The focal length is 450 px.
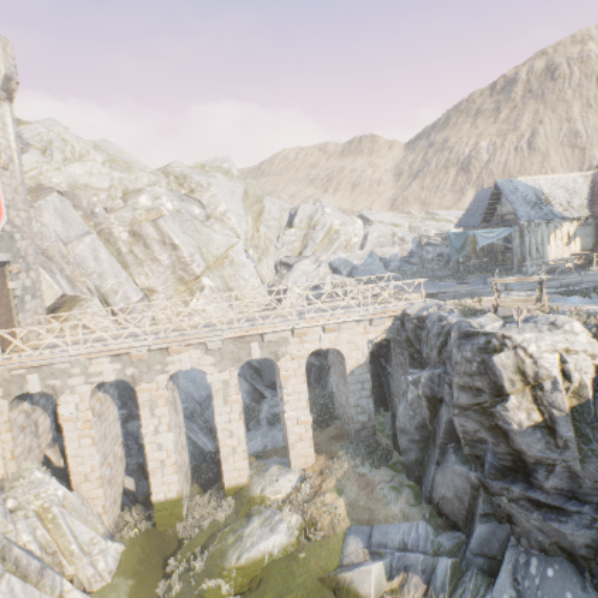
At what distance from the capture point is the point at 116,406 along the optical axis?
2314 centimetres

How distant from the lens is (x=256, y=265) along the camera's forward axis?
1522 inches

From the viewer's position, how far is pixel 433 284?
28495 mm

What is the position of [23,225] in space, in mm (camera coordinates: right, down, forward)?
(-13645, -3711, 23427)

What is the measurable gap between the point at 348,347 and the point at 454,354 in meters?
6.15

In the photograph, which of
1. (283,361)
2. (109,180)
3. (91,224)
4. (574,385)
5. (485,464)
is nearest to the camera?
(574,385)

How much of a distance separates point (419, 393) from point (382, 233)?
28430 millimetres

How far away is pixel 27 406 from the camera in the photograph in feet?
68.0

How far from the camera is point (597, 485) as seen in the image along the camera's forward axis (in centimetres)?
1142

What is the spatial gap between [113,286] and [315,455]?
17924 mm

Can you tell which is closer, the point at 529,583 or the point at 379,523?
the point at 529,583

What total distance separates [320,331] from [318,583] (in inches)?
373

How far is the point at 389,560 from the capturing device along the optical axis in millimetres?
14592

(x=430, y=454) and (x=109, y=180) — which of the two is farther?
(x=109, y=180)

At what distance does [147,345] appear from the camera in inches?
760

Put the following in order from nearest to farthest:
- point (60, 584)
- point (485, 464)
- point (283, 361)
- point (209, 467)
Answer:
point (485, 464) → point (60, 584) → point (283, 361) → point (209, 467)

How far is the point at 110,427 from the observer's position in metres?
21.9

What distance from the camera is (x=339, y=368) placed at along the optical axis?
2227 cm

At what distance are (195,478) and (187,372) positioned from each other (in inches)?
343

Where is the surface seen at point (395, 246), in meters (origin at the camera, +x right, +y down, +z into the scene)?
(9.10, -4.94, 41.68)

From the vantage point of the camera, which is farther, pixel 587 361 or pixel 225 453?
pixel 225 453

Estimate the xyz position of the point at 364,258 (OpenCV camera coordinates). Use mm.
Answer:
(5761, -3613, 38985)

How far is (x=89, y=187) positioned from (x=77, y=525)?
2373 cm
